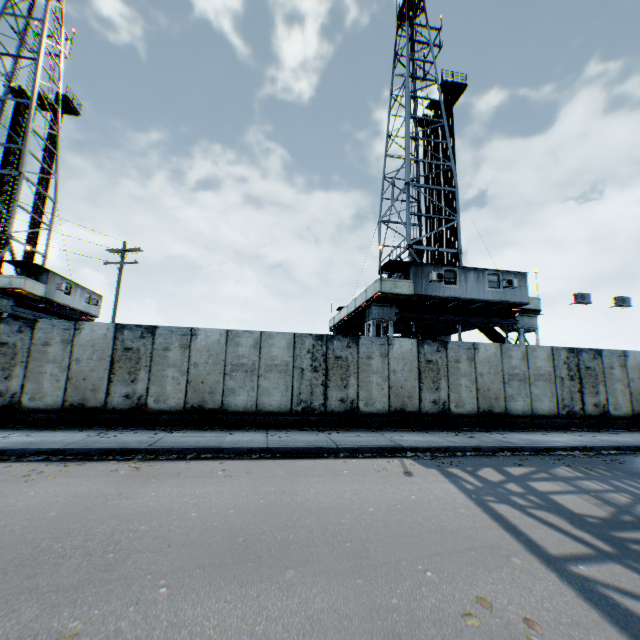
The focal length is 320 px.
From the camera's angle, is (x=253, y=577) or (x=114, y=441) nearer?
(x=253, y=577)

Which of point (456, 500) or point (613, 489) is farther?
point (613, 489)

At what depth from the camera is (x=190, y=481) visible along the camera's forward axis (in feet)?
19.9

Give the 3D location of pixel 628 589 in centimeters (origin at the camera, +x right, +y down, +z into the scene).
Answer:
(310, 271, 321)

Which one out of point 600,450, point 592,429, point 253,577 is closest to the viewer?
point 253,577

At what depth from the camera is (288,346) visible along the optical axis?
11.8m

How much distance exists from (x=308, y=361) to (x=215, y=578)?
344 inches

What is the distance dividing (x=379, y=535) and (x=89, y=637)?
10.2 feet

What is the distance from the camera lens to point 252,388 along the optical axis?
11.4 m

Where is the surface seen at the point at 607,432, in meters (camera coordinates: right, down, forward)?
(11.50, 4.50, 12.80)

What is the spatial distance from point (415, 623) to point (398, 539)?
4.74 ft

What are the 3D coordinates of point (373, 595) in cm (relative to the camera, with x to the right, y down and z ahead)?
(50, 259, 301)

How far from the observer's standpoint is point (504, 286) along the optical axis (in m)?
17.7

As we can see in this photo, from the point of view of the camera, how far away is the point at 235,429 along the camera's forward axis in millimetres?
10836

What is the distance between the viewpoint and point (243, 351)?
11523 millimetres

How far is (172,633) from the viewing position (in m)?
2.50

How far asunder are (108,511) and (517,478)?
768 cm

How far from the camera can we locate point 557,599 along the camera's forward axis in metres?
3.03

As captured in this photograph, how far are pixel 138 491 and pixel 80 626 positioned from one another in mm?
3198

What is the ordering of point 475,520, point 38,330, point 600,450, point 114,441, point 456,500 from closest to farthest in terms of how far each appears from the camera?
point 475,520, point 456,500, point 114,441, point 600,450, point 38,330

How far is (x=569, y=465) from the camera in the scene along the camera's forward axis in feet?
26.7

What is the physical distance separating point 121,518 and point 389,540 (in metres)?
3.65
